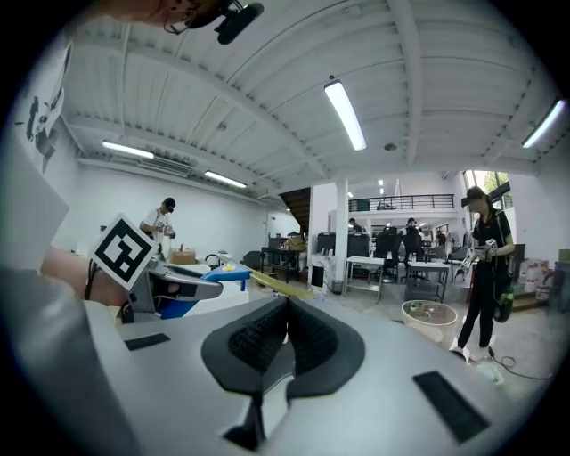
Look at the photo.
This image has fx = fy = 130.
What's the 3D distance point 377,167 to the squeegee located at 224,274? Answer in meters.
3.75 m
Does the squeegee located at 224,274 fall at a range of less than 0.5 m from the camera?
yes
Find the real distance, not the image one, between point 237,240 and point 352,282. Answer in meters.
4.55 m
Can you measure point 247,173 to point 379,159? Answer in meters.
3.50 m
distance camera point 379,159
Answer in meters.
2.60 m
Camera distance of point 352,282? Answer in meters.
2.78 m
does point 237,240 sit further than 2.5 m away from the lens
yes
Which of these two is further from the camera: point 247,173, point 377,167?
point 247,173
